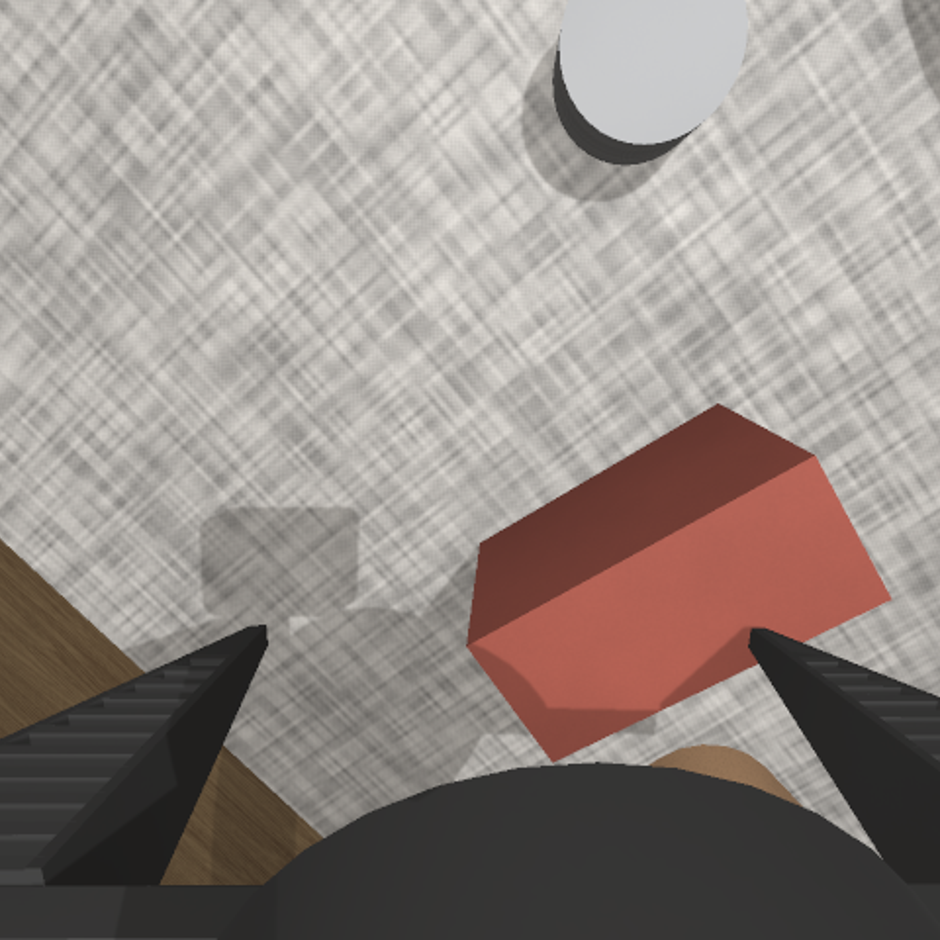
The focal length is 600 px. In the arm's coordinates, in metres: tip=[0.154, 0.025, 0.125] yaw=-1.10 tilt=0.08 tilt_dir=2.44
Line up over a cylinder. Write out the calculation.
Cylinder: at (645, 71)
Going straight down, the gripper lands at: (511, 524)
Error right in the picture: about 0.025 m
Error up in the picture: about 0.116 m
Picture right, in the arm's axes = (cos(yaw), sin(yaw)) = (cos(-1.10), sin(-1.10)) = (0.454, -0.891)
Picture up, in the arm's axes = (-sin(yaw), cos(yaw)) = (0.891, 0.454)
Move = error right * picture right + error up * picture up = 0.025 * (0.454, -0.891) + 0.116 * (0.891, 0.454) = (0.115, 0.030) m
Target = tip + move = (0.154, 0.025) + (0.115, 0.030) = (0.269, 0.055) m
Distance to move = sqrt(0.115^2 + 0.030^2) = 0.119 m
Lined up before the move (within 0.02 m)? 0.119 >= 0.02, so no
